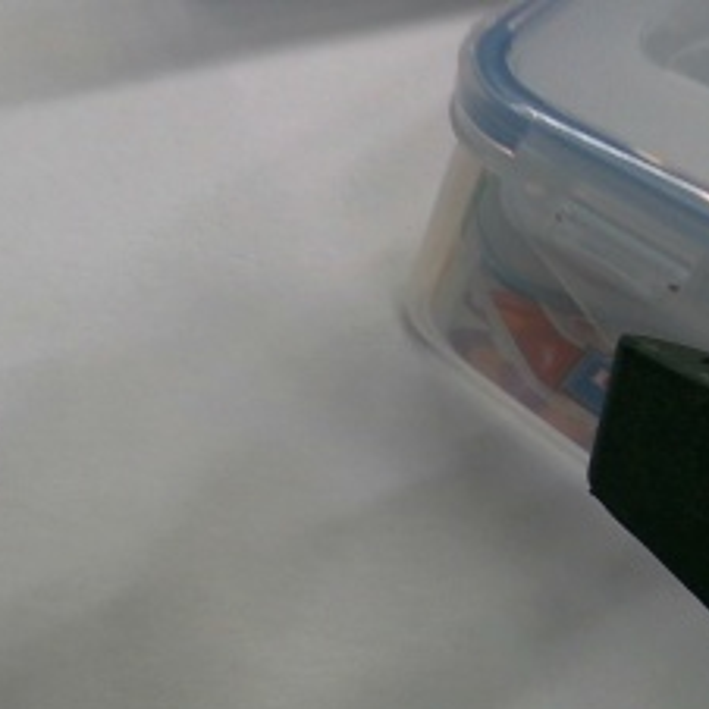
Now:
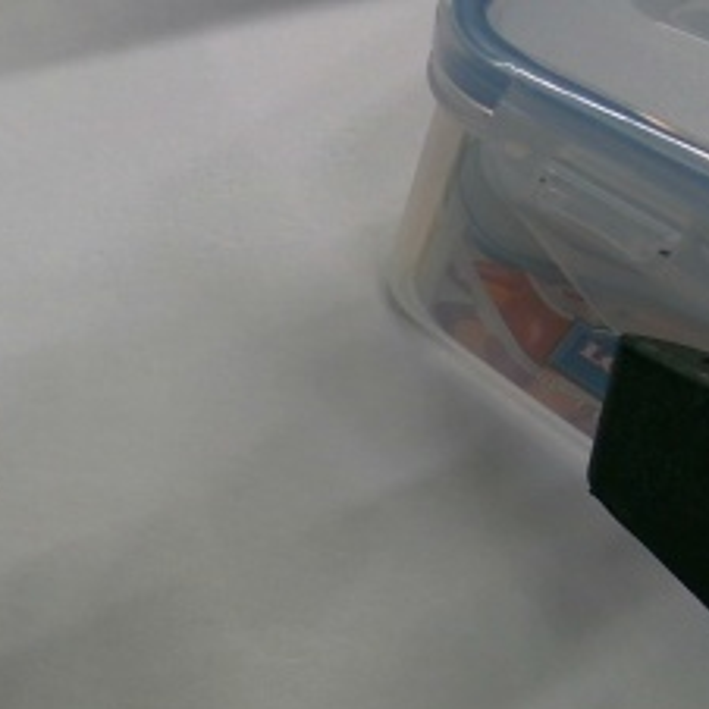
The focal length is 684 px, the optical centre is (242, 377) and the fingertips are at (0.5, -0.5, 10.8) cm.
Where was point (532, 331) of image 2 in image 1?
[544, 357]
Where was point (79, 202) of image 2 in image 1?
[108, 224]
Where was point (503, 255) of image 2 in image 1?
[518, 286]
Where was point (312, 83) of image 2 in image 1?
[332, 114]
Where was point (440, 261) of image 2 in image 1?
[457, 289]
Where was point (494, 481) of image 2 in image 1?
[499, 496]
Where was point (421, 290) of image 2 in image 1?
[438, 316]
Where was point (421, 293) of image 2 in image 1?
[438, 319]
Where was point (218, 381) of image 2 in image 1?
[235, 396]
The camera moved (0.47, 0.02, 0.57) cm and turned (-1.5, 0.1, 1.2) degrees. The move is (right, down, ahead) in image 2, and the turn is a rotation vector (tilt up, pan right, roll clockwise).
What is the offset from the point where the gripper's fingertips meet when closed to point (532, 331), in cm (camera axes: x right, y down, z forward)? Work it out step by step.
Match in image 1: (544, 357)
Lens distortion: small, but the parallax is too slight for a reliable depth
Depth ~ 13.4 cm
Right of the camera = (x - centre x) * depth / focal length = (532 - 242) * 13.4 / 684 = 5.7 cm
Down from the camera = (y - centre y) * depth / focal length = (331 - 377) * 13.4 / 684 = -0.9 cm
Offset = (right, down, depth) - fingertips = (5.7, -0.9, 13.4) - (0.5, -0.5, 10.8) = (5.2, -0.4, 2.6) cm
Between the fingers? no
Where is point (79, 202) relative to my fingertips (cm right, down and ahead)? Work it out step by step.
Match in image 1: (108, 224)
Lens distortion: small
Without the rotation = (108, 224) rotated by (1.5, -0.1, -1.2) degrees = (103, 208)
Parallax in x = 103 - 79 = 24 px
Pixels from centre = 103 - 242 = -139 px
Depth = (focal length * move right - pixels from centre * move ahead) / parallax = (684 * 0.47 - (-139) * 0.57) / 24 = (321.48 - (-79.23)) / 24 = 400.71 / 24 = 16.7 cm
Right of the camera = (x - centre x) * depth / focal length = (79 - 242) * 16.7 / 684 = -4.0 cm
Down from the camera = (y - centre y) * depth / focal length = (202 - 377) * 16.7 / 684 = -4.3 cm
Offset = (right, down, depth) - fingertips = (-4.0, -4.3, 16.7) - (0.5, -0.5, 10.8) = (-4.5, -3.8, 5.9) cm
Between the fingers? no
